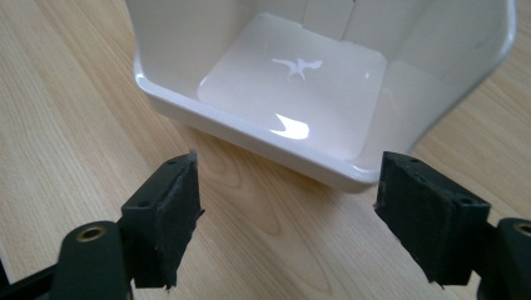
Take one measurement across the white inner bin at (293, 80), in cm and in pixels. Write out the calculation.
Physical size ~ 12.8 cm
Edges: (221, 56), (372, 110)
Apparent size = sqrt((372 - 221)**2 + (110 - 56)**2) = 160 px
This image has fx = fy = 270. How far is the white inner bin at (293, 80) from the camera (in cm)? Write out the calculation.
Distance from the camera = focal length * physical size / apparent size = 270 * 12.8 / 160 = 21.6 cm
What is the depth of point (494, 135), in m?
0.211
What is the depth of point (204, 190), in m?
0.167
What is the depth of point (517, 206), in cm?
18.3
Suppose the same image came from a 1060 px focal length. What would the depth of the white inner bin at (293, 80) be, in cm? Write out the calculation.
Distance from the camera = focal length * physical size / apparent size = 1060 * 12.8 / 160 = 84.8 cm
